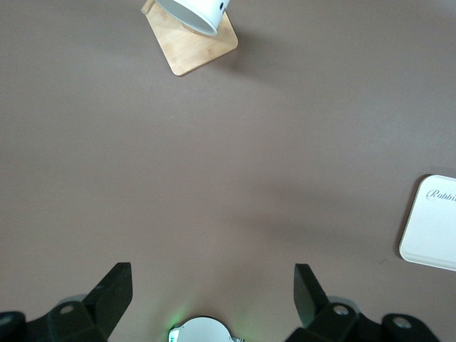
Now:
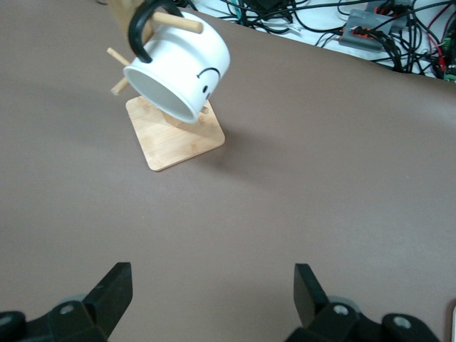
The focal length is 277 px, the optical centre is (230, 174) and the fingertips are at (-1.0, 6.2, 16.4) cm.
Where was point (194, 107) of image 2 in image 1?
[213, 23]
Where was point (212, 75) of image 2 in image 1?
out of view
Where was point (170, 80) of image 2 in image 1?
[192, 4]
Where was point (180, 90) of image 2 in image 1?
[201, 11]
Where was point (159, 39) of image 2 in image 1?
out of view
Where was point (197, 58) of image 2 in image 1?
out of view
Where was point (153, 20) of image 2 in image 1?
out of view
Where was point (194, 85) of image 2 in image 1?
[212, 4]
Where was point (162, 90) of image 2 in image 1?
[183, 8]
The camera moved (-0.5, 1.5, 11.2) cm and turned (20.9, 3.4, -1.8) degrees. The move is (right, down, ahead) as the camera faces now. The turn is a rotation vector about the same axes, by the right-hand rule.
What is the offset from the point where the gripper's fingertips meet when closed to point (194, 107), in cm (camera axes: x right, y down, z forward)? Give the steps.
Match in image 1: (213, 23)
Lens distortion: small
With the camera's turn undone = (213, 23) rotated by (-20.9, -3.4, 1.8) degrees = (202, 136)
Disparity in y = 136 - 107 = 29 px
Pixels from centre = 136 - 174 = -38 px
Depth = (focal length · move down - pixels from centre · move ahead) / disparity = (277 · 1.5 - (-38) · 11.2) / 29 = (415.5 - (-425.6)) / 29 = 841.1 / 29 = 29.0 cm
Right of the camera = (x - centre x) · depth / focal length = (194 - 230) · 29.0 / 277 = -3.8 cm
Down from the camera = (y - centre y) · depth / focal length = (107 - 174) · 29.0 / 277 = -7.0 cm
From the fingertips = (right, down, depth) - fingertips = (-3.8, -7.0, 29.0) - (-1.0, 6.2, 16.4) = (-2.8, -13.2, 12.6) cm
Would the fingertips close on that exact spot? no
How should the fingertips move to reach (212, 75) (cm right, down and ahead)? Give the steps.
Match in image 1: out of view, so can't triangulate
Depth ≈ 30.0 cm
Right of the camera = (x - centre x) · depth / focal length = (212 - 230) · 30.0 / 277 = -1.9 cm
Down from the camera = (y - centre y) · depth / focal length = (75 - 174) · 30.0 / 277 = -10.7 cm
From the fingertips = (right, down, depth) - fingertips = (-1.9, -10.7, 30.0) - (-1.0, 6.2, 16.4) = (-0.9, -16.9, 13.6) cm
Would the fingertips close on that exact spot? no
